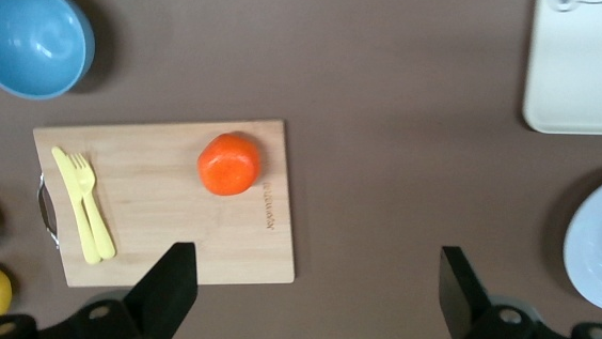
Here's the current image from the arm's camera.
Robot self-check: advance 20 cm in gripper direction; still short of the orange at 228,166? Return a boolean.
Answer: true
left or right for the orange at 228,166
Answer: left
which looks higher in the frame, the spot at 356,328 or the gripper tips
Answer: the gripper tips
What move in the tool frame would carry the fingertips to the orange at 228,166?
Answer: 12.6 cm left / 2.9 cm down / 32.0 cm forward
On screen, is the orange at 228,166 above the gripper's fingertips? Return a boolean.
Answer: true
